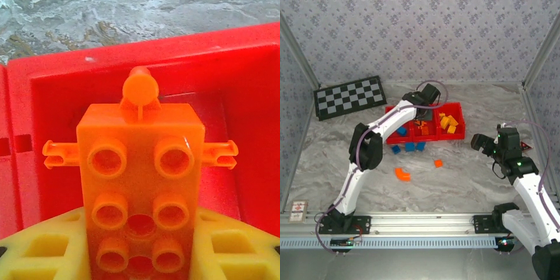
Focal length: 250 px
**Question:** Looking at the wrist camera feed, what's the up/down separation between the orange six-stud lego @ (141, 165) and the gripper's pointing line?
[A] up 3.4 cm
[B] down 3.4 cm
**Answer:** [A]

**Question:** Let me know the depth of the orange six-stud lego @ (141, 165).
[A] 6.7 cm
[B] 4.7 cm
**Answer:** [A]

